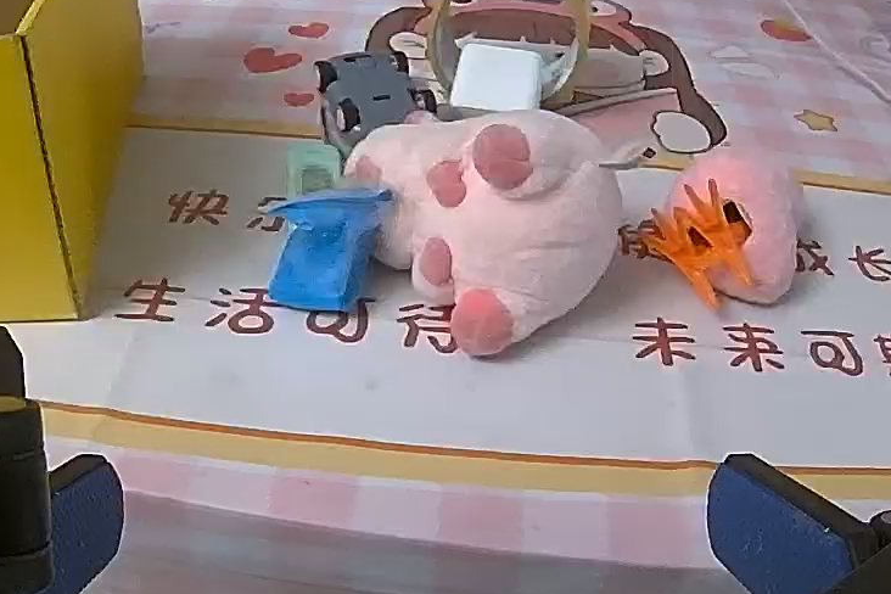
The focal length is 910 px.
**Looking through the camera, which side of the pink plush toy does the blue clip sit on, left or right?
(A) right
(B) left**
B

**In top-left-origin pixel coordinates, would checking whether the y of the blue clip is below the y of the white charger block near 496,80 numerically return true?
(A) no
(B) yes**
A

**If the pink plush toy is tapped gently on its right side as the camera sees it, so it shifts a bit, are the blue clip and the pink plush toy closer together or further apart afterwards?
(A) further apart
(B) closer together**
B

